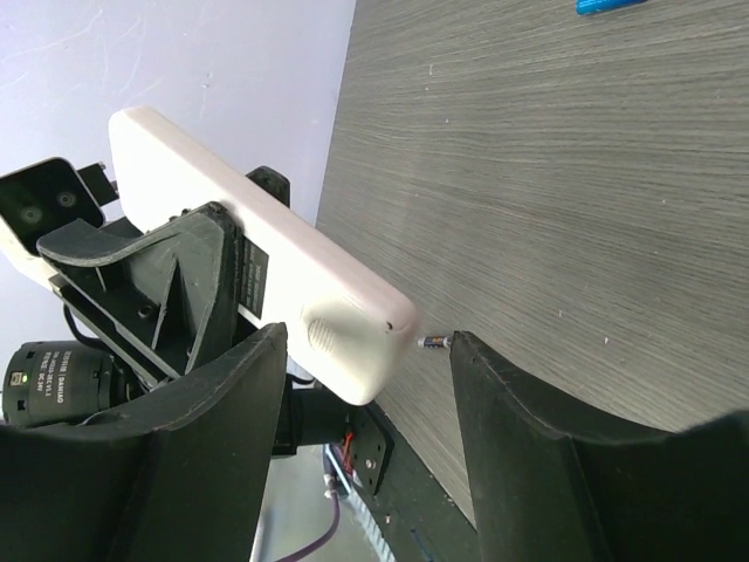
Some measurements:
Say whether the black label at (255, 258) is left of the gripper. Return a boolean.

true

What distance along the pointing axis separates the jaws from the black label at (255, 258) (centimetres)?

1.7 cm forward.

